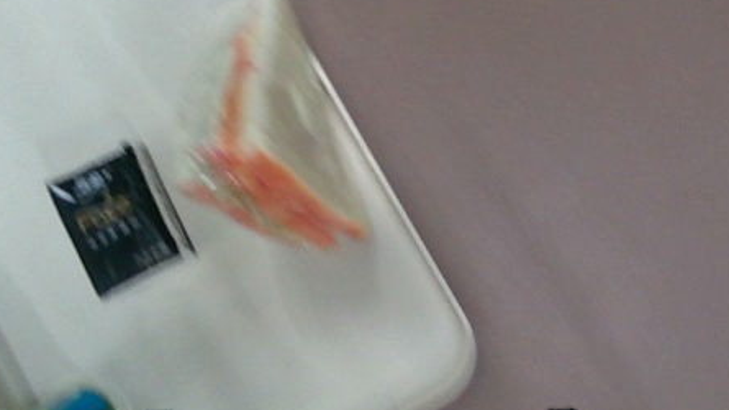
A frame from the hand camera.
**Set the gripper width for the small black packet at x=117, y=227: how wide is it?**
Around 0.056 meters, I'd say.

**Camera-to-small black packet at x=117, y=227 range?**
Estimated at 0.347 meters.

